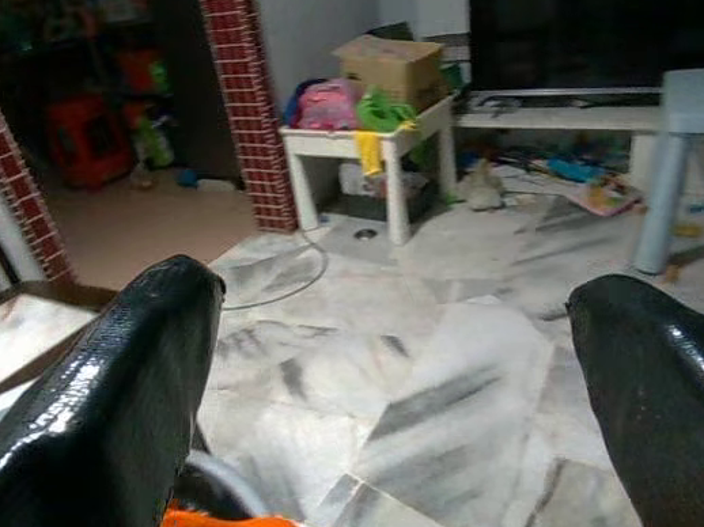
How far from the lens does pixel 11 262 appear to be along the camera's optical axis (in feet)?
3.734

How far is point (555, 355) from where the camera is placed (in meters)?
1.322

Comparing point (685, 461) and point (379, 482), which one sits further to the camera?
point (379, 482)

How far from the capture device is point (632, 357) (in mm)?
80

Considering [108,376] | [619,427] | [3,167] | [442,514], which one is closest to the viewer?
[108,376]

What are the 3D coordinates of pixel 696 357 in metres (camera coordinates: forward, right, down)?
(0.069, 0.044, 0.012)

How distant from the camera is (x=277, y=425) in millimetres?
1252

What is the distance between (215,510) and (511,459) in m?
0.817

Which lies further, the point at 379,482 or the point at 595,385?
the point at 379,482

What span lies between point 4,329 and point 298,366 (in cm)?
67.7

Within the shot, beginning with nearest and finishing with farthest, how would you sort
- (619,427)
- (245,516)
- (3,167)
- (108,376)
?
(108,376) → (619,427) → (245,516) → (3,167)

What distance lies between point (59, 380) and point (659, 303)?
0.082 m

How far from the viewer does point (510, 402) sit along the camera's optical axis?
3.977 feet

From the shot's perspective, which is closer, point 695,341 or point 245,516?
point 695,341

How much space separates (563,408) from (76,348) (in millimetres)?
1250

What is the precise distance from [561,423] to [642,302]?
1181 millimetres

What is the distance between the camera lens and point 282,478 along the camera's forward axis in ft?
3.687

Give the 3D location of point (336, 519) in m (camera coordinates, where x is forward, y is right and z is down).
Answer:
(1.023, -0.030, 0.490)

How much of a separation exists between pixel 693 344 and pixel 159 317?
71 millimetres

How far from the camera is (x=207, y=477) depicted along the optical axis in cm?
43.4

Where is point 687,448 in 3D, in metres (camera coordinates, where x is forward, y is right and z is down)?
(0.068, 0.042, 0.023)

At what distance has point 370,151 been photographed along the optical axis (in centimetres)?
177.9

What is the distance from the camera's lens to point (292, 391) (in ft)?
4.404
